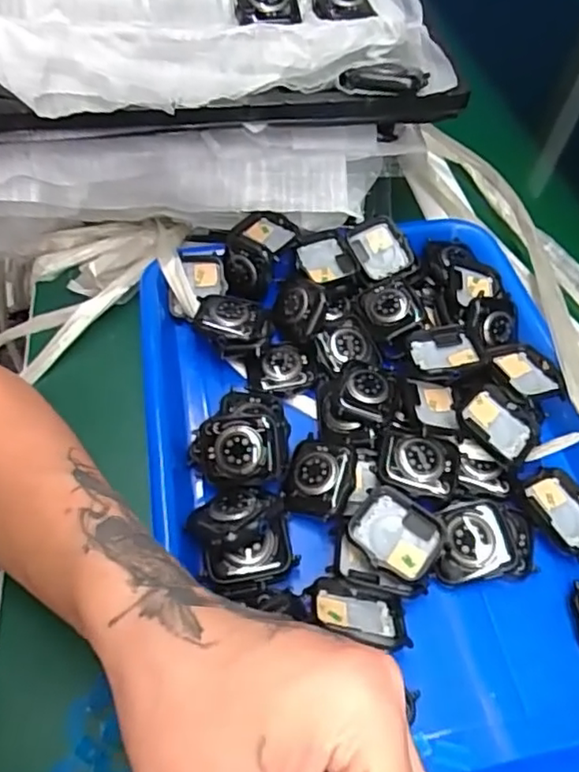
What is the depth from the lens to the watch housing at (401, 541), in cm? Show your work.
Opposite edges: (358, 507), (433, 564)
Actual size parallel to the image plane ≈ 4.7 cm
Size in the image = sqrt((433 - 358)^2 + (564 - 507)^2) = 94 px
Focal length ≈ 620 px
Distance = focal length * actual size / size in the image = 620 * 4.7 / 94 = 31.0 cm
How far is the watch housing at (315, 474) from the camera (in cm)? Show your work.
Opposite edges: (319, 440), (319, 519)
Actual size parallel to the image plane ≈ 4.3 cm
Size in the image = 519 - 440 = 79 px
Distance = focal length * actual size / size in the image = 620 * 4.3 / 79 = 33.7 cm
